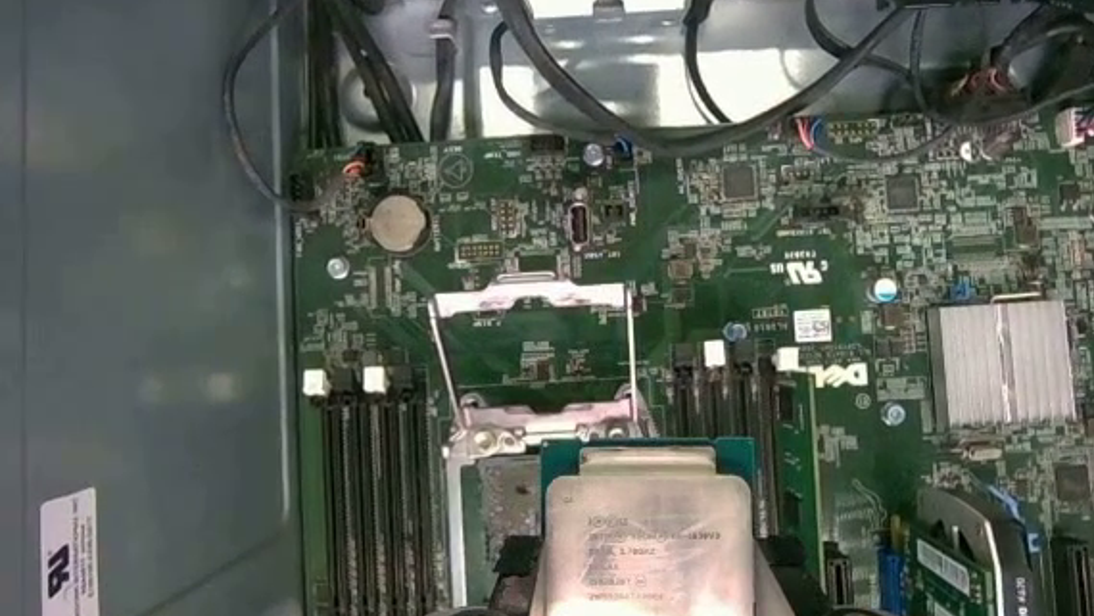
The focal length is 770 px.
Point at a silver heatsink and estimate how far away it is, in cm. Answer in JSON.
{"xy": [1000, 355], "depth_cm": 25.8}
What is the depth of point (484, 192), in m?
0.28
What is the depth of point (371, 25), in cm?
29.9
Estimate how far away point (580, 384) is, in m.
0.27
